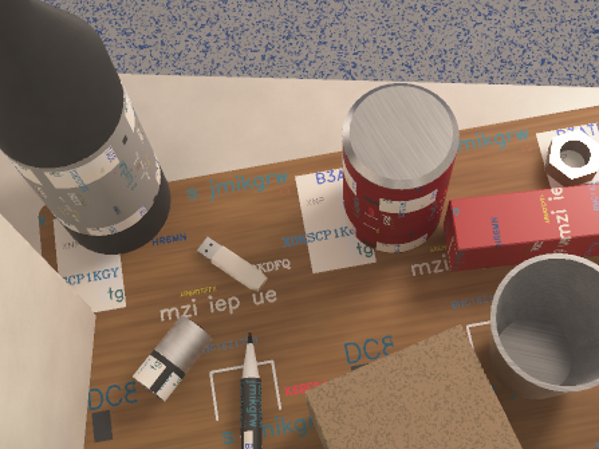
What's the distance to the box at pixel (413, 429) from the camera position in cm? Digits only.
53.7
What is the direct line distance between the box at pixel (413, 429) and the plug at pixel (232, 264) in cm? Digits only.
18.0
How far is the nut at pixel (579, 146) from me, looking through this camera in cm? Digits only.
66.8
